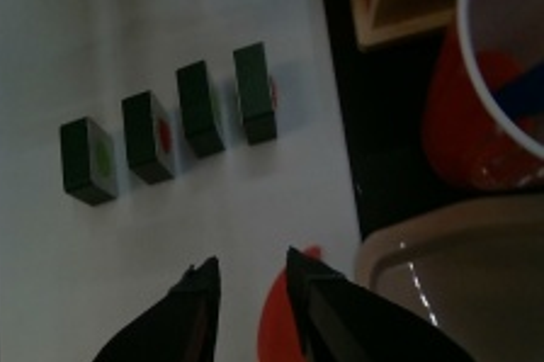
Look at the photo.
Does the sushi at x=197, y=108 measure wider than 0.4 in across?
(1) Yes
(2) No
(1)
The sushi at x=197, y=108 — depth?
(1) 9.5 in
(2) 5.9 in
(3) 15.1 in
(1)
